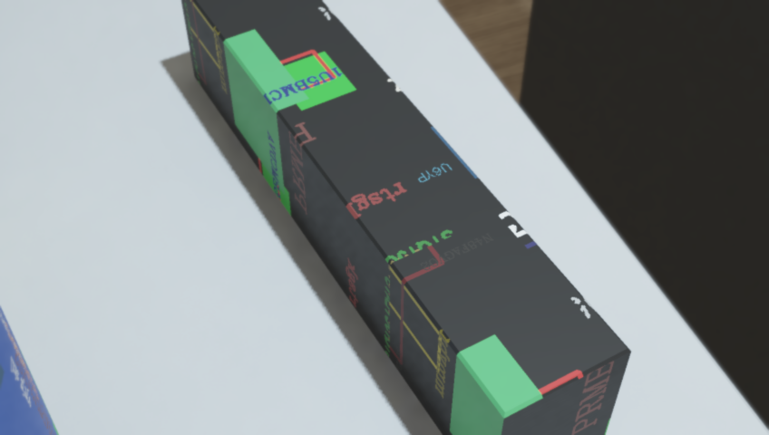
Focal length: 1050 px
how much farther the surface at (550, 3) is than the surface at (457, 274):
82 cm
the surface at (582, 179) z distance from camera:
115 cm
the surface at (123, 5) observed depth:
41 cm
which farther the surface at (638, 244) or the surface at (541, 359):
the surface at (638, 244)
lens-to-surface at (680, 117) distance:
93 cm
